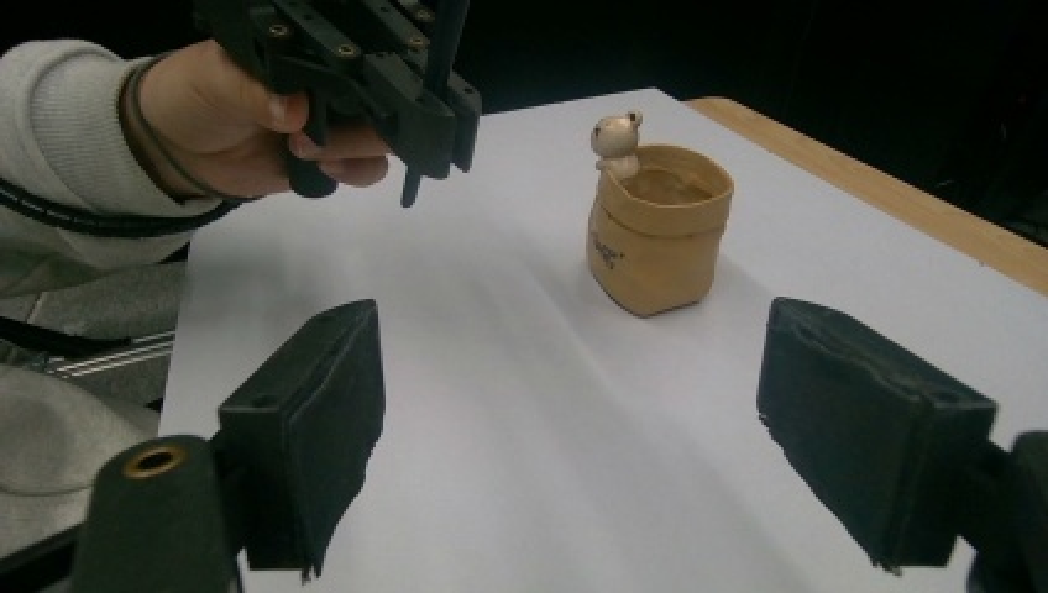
the cup len: 11 cm
the cup aperture needed: 8 cm
